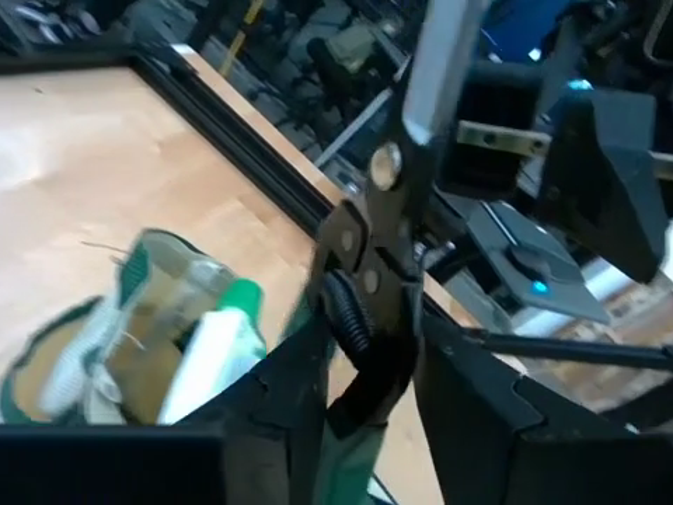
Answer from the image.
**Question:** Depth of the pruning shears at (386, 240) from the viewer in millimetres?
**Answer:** 97mm.

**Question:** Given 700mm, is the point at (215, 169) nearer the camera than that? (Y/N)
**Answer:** Y.

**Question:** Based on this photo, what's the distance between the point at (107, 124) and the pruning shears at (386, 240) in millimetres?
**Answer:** 417mm.

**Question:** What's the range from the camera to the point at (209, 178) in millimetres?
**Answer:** 485mm.

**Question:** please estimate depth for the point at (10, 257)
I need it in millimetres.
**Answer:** 277mm.

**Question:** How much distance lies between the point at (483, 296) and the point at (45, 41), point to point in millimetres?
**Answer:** 746mm.

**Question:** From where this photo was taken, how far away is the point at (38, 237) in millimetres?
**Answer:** 299mm.

